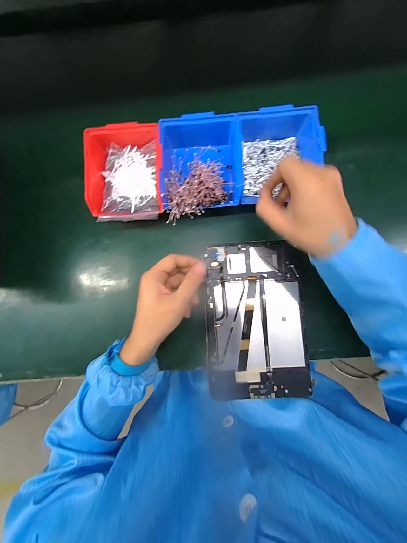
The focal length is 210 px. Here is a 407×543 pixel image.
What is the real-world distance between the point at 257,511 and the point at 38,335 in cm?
41.2

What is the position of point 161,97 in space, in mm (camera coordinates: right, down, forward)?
(-154, -637, 773)

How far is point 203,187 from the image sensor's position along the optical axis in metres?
0.34

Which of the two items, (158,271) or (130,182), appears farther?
(130,182)

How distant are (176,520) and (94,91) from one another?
3.321ft

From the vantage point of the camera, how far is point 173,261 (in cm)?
28.6

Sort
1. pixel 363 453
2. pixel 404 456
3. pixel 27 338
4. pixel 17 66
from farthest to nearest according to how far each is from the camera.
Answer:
pixel 17 66, pixel 27 338, pixel 363 453, pixel 404 456

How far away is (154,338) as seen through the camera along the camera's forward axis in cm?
26.2

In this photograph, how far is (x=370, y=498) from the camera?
0.21m

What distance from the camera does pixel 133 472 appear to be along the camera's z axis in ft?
0.83

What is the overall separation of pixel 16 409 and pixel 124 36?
5.243 ft

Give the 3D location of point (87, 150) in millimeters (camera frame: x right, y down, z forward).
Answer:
(-183, -191, 332)

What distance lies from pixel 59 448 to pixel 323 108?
40.28 inches

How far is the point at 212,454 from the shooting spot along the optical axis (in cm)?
29.9

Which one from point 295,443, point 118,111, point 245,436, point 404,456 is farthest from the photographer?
point 118,111

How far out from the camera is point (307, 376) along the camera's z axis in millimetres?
324

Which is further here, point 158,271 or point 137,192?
point 137,192

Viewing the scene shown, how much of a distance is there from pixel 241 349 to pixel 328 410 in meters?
0.14

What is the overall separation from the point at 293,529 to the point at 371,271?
0.836 feet

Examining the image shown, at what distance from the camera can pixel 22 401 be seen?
1.04 meters

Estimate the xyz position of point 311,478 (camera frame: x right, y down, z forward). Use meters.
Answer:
(0.124, 0.236, 0.240)

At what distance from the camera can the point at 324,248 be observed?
23.0cm

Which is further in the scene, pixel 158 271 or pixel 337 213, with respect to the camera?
pixel 158 271
